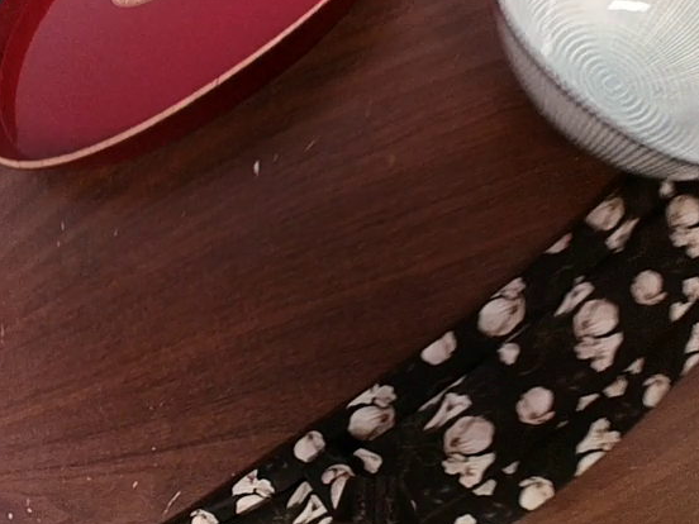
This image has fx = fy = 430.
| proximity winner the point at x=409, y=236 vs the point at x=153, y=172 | point at x=409, y=236 |
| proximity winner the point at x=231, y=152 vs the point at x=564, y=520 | point at x=564, y=520 |
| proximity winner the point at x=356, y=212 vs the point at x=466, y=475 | point at x=466, y=475 |
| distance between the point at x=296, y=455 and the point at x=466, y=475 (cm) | 5.8 |
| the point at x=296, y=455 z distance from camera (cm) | 13.7 |
